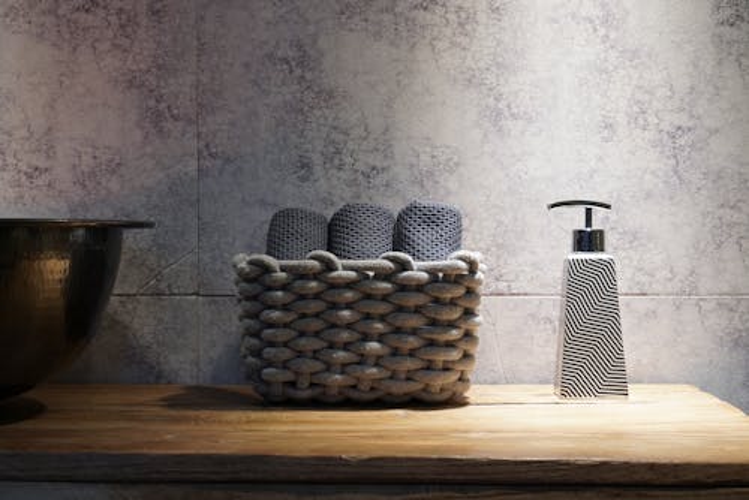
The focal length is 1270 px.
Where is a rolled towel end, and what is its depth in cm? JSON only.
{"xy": [429, 231], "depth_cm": 124.7}
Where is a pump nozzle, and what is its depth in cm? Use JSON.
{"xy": [587, 232], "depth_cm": 127.8}
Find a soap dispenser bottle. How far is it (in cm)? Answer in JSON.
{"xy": [589, 318], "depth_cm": 126.6}
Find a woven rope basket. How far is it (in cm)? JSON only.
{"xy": [360, 328], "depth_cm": 120.6}
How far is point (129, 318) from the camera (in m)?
1.39
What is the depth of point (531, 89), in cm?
137.1
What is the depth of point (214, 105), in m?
1.37
